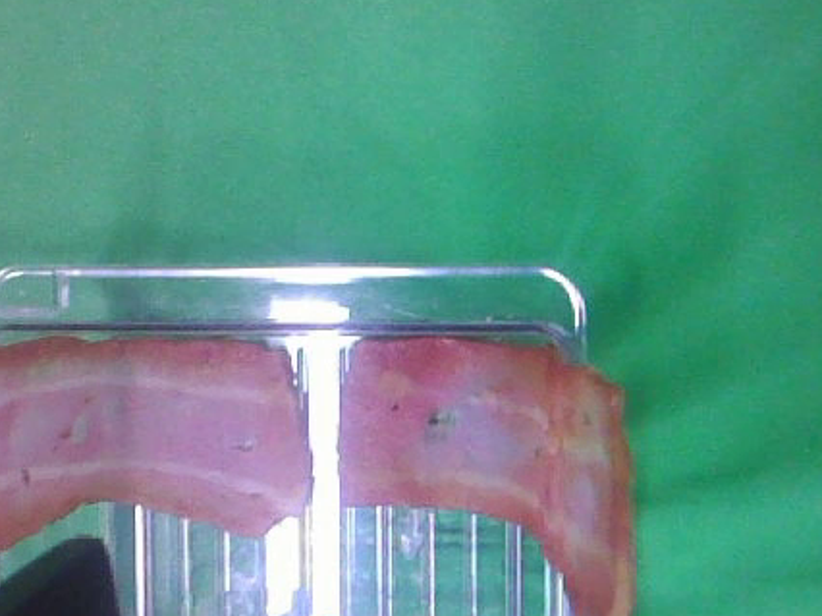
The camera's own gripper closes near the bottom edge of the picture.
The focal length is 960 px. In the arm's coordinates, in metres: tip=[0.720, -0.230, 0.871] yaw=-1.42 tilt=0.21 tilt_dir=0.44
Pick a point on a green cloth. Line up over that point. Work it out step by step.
Green cloth: pixel (790, 134)
Going straight down, the gripper lands at: (489, 384)
Gap right in the image ≈ 0.073 m
Gap up in the image ≈ 0.062 m
Image right, in the arm's axes = (cos(yaw), sin(yaw)) = (cos(-1.42), sin(-1.42)) = (0.150, -0.989)
Image up, in the arm's axes = (-sin(yaw), cos(yaw)) = (0.989, 0.150)
Move = gap right × image right + gap up × image up = 0.073 × (0.150, -0.989) + 0.062 × (0.989, 0.150) = (0.072, -0.063) m
Goal = tip + move = (0.720, -0.230) + (0.072, -0.063) = (0.792, -0.293) m
Length of the move = √(0.072² + (-0.063)²) = 0.096 m
Already lined up (within 0.02 m)? 0.096 ≥ 0.02, so no
